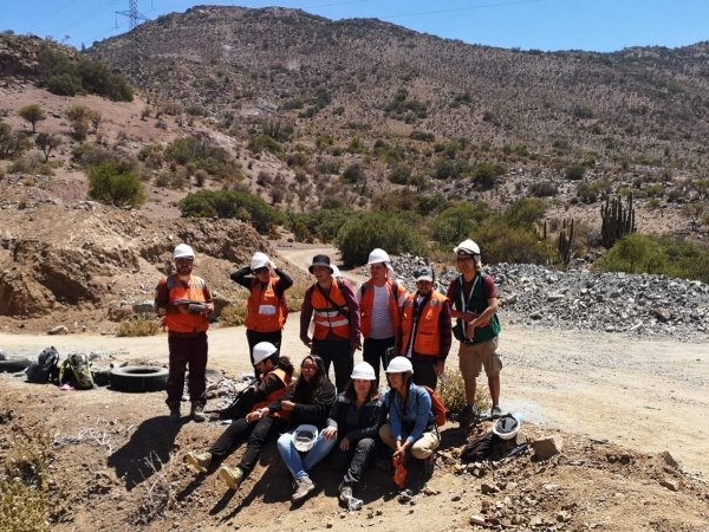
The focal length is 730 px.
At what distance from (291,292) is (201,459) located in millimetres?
11816

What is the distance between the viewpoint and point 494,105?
255 ft

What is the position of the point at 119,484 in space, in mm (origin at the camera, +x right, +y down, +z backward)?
(-2362, 2195, -7333)

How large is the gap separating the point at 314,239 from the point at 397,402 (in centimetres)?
2866

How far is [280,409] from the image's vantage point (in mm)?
6982

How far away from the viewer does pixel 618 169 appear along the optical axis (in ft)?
177

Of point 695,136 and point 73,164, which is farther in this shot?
point 695,136

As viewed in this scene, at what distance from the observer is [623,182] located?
49.2 m

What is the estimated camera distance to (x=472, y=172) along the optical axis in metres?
55.7

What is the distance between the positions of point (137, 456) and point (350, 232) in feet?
69.6

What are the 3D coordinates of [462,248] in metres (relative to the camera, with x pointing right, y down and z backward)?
(0.99, -0.16, -6.71)

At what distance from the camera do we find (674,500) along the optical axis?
568cm

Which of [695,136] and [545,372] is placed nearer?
[545,372]

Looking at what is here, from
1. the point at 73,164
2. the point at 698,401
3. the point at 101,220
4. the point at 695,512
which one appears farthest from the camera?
the point at 73,164

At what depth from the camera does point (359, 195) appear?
51.2 meters

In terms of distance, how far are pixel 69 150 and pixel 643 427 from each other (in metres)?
37.9

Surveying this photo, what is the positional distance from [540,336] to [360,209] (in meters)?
32.4

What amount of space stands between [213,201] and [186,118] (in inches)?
886

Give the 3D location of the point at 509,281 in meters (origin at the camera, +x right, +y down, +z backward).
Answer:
(4.28, 0.44, -20.18)

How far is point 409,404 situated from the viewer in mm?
6466

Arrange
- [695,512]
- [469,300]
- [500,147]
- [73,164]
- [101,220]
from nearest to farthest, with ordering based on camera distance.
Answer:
[695,512]
[469,300]
[101,220]
[73,164]
[500,147]

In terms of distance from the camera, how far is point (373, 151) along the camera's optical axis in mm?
63207
